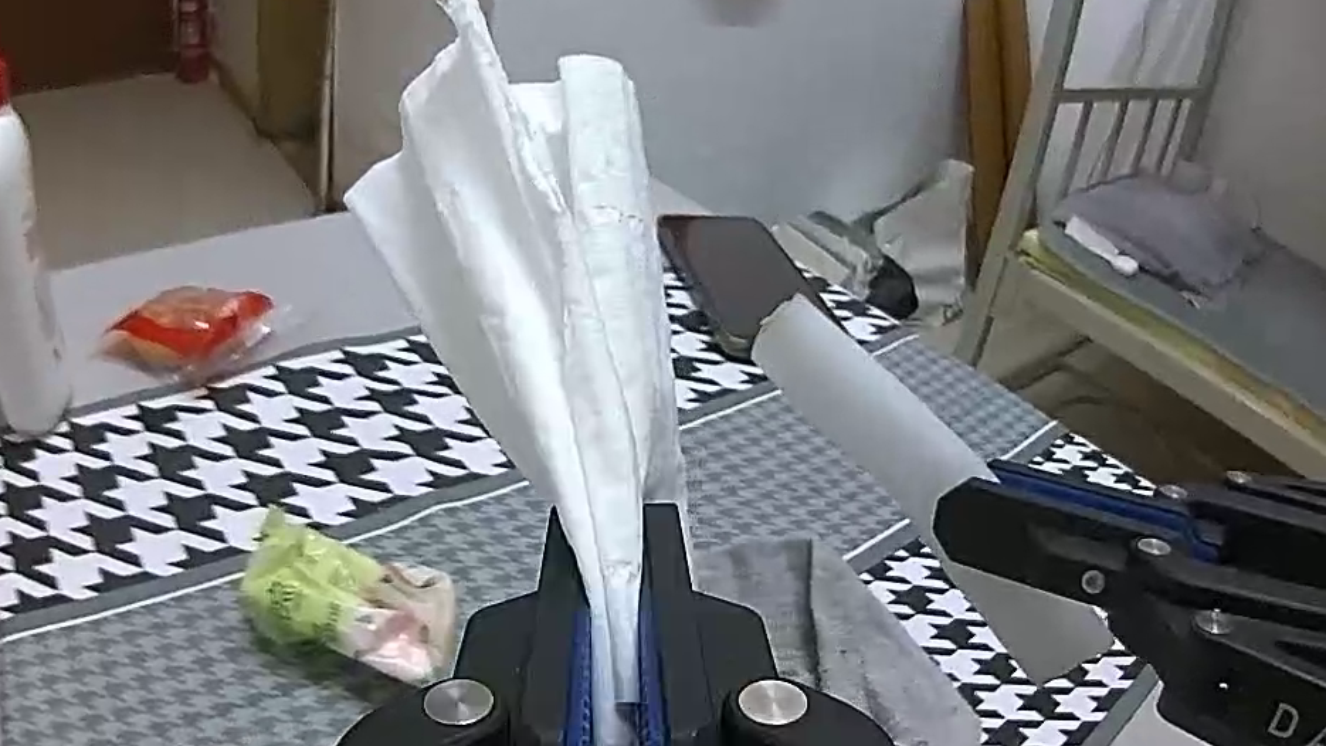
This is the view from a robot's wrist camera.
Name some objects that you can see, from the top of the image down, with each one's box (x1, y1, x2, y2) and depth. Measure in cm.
1. gray cloth: [1054, 163, 1265, 292], 139.6 cm
2. black smartphone: [658, 214, 808, 359], 53.5 cm
3. red snack package: [105, 286, 275, 380], 39.0 cm
4. green snack wrapper: [241, 509, 455, 684], 25.6 cm

